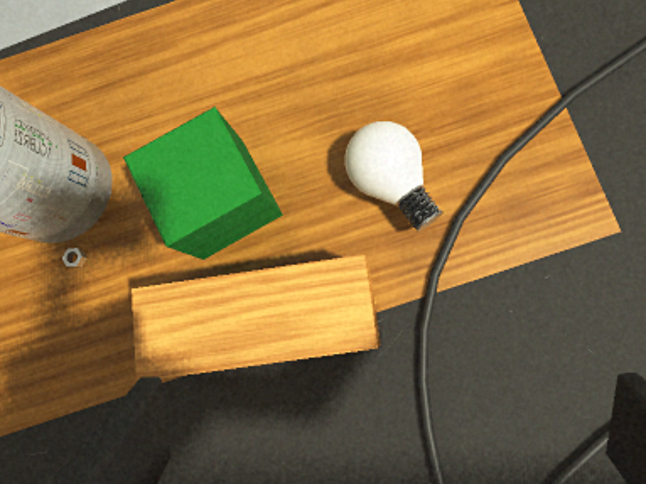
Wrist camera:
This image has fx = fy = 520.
Give the 3D distance separating pixel (267,274) and the block at (201,186). In m, please. -> 0.050 m.
Give the 3D distance separating the bulb at (392,171) and pixel (269,167). In m, please. -> 0.077 m.
Give the 3D distance separating pixel (363,415) and the nut at (69,257). In m, please. -> 0.177 m.
